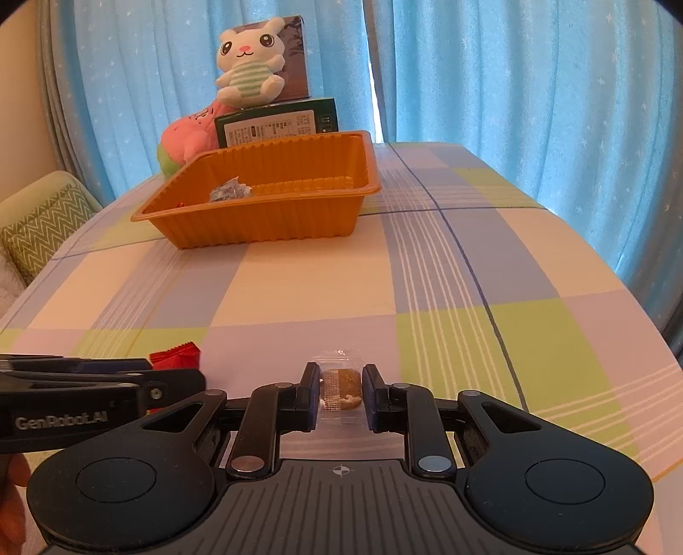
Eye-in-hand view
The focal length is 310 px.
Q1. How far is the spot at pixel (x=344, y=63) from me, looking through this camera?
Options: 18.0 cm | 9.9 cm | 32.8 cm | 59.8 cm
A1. 59.8 cm

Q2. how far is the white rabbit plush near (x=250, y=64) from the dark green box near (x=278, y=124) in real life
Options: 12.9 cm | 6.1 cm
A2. 12.9 cm

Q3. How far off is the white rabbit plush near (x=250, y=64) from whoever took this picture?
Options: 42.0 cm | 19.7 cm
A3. 42.0 cm

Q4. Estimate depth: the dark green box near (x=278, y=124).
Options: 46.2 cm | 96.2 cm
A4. 46.2 cm

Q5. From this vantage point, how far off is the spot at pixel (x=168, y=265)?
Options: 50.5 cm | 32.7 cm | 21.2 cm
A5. 32.7 cm

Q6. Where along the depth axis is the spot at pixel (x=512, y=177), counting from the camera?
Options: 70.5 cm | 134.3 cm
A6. 70.5 cm

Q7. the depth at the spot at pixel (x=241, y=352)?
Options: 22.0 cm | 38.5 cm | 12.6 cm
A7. 22.0 cm

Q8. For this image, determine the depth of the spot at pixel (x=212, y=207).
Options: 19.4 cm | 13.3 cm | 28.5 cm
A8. 28.5 cm

